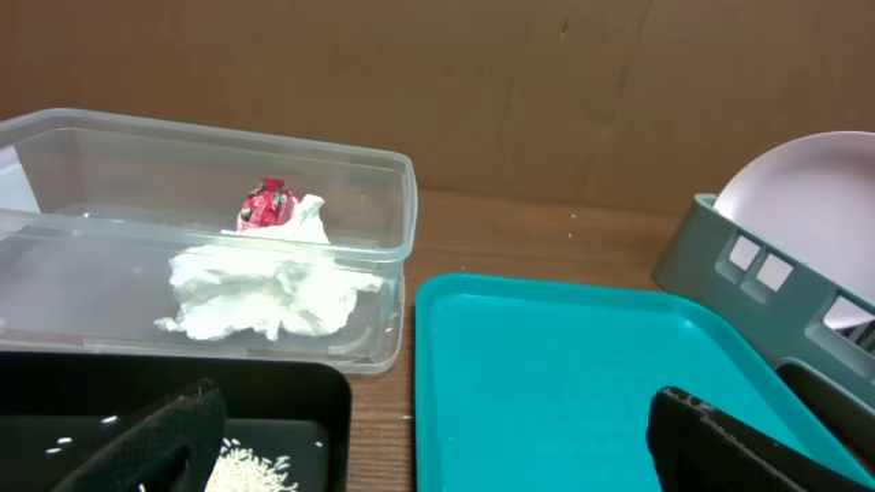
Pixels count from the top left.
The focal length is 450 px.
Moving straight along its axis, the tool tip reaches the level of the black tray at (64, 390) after 112 mm.
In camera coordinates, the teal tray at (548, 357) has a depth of 362 mm.
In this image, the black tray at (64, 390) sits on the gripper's left.
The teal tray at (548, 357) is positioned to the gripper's right.
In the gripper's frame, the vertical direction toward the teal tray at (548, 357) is down.
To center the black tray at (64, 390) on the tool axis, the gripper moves 206 mm left and 106 mm down.
